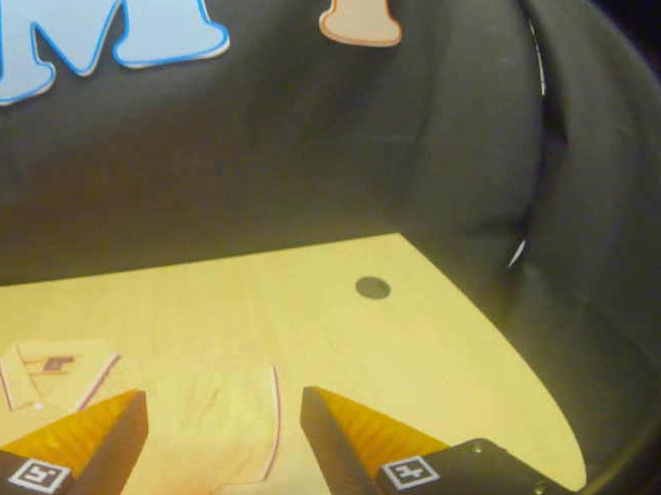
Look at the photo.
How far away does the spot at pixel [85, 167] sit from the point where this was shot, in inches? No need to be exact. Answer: About 14in
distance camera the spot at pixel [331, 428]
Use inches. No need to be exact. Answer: About 4in
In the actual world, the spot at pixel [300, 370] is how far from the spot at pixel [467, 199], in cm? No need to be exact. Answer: About 44cm
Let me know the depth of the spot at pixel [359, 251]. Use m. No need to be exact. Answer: About 0.59m
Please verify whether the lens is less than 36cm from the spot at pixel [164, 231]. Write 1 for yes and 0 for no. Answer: 0
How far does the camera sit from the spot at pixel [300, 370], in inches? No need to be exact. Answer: About 14in
